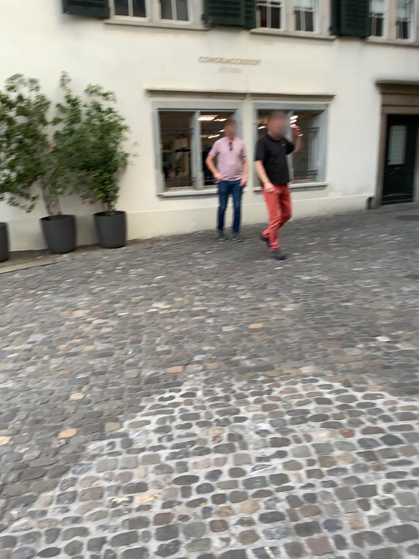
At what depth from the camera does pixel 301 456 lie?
228 centimetres

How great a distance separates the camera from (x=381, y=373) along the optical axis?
10.0 feet

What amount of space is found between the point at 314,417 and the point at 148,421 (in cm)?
94

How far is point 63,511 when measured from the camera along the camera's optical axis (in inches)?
80.6

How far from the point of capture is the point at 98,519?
1981 millimetres

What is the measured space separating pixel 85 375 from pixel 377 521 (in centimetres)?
211

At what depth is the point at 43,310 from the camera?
4.71 meters

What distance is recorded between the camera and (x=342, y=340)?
141 inches

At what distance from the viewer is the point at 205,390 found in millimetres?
2977

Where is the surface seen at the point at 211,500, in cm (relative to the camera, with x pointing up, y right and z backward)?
(-97, 1, -204)

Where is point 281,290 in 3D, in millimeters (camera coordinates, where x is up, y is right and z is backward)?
(-131, 740, -4840)

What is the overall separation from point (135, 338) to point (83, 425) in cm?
126

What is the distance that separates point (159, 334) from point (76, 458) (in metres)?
1.64

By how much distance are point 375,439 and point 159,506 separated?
1135mm

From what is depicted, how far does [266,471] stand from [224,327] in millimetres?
1882

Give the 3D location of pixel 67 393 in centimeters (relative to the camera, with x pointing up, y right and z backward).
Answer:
(-75, -94, -305)

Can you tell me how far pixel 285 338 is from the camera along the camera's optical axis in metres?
3.70

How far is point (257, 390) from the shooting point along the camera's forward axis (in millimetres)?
2936
